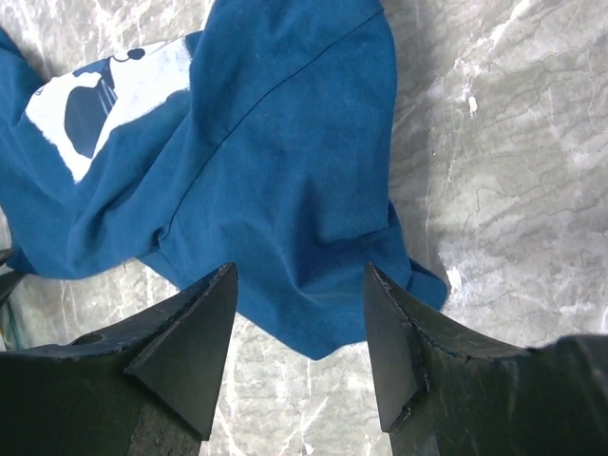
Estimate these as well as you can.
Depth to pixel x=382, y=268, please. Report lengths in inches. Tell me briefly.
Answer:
Seen from the camera, pixel x=382, y=268 lies at a depth of 7.3 inches.
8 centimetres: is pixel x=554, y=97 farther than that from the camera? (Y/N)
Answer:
Y
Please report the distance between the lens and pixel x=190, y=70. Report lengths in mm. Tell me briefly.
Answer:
In camera coordinates, pixel x=190, y=70 has a depth of 204 millimetres.
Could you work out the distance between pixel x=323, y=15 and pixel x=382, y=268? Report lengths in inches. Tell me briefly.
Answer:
The direct distance between pixel x=323, y=15 and pixel x=382, y=268 works out to 4.9 inches.
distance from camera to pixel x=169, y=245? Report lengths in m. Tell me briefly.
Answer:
Measured from the camera, pixel x=169, y=245 is 0.262 metres away.
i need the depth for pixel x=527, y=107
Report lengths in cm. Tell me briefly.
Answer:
The distance between the lens and pixel x=527, y=107 is 16.7 centimetres.
